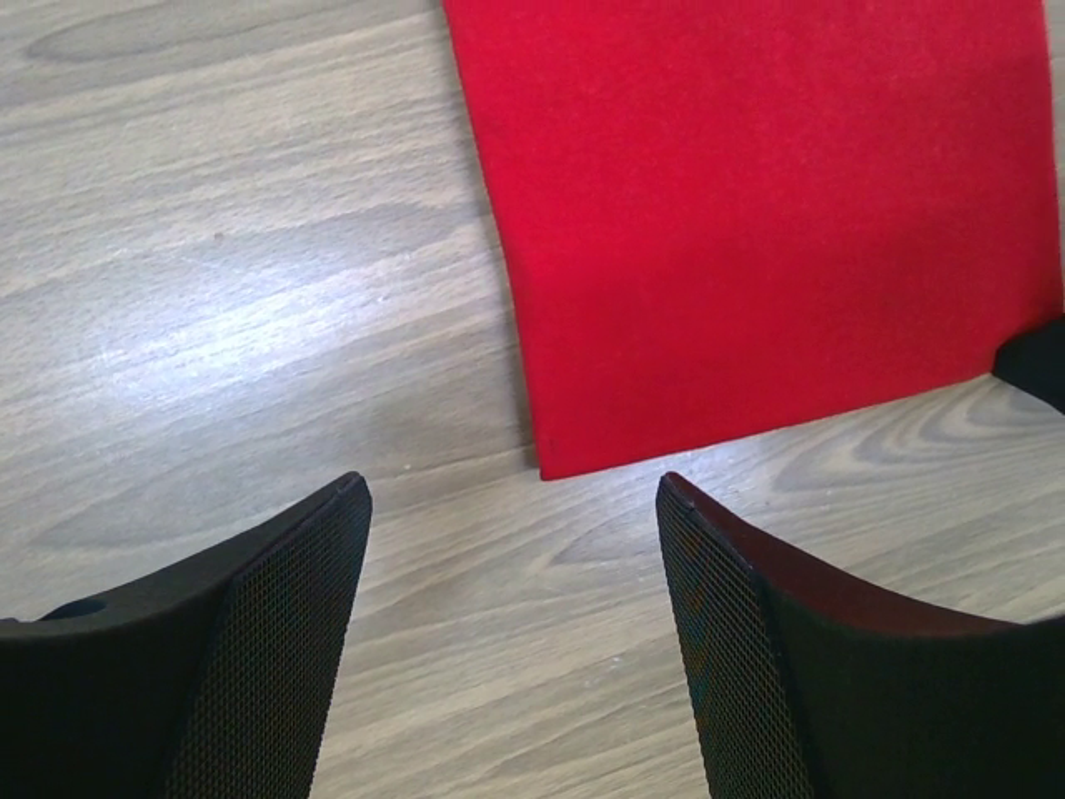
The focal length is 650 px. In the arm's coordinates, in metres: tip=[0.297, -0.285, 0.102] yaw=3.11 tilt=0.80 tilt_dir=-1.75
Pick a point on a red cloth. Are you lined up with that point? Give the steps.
Red cloth: pixel (774, 208)
Where the gripper would land if it went straight down: (483, 439)
Gap right in the image ≈ 0.101 m
Gap up in the image ≈ 0.081 m
Image right, in the arm's axes = (cos(yaw), sin(yaw)) = (cos(3.11), sin(3.11)) = (-1.000, 0.032)
Image up, in the arm's axes = (-sin(yaw), cos(yaw)) = (-0.032, -1.000)
Move = gap right × image right + gap up × image up = 0.101 × (-1.000, 0.032) + 0.081 × (-0.032, -1.000) = (-0.104, -0.078) m
New position = tip + move = (0.297, -0.285) + (-0.104, -0.078) = (0.193, -0.363) m
Distance to move = √((-0.104)² + (-0.078)²) = 0.130 m
Lined up (within 0.02 m)? 0.130 ≥ 0.02, so no
